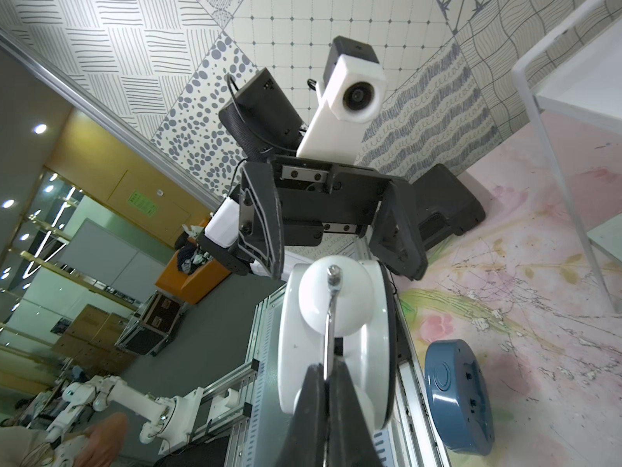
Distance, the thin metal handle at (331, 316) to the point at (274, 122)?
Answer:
20.5cm.
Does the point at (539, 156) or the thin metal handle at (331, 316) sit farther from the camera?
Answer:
The point at (539, 156).
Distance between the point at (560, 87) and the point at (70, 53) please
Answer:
83.7cm.
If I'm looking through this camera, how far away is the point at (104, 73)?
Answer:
59.6cm.
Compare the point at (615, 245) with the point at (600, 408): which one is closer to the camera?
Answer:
The point at (615, 245).
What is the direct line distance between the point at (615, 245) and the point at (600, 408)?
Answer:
19.5cm.
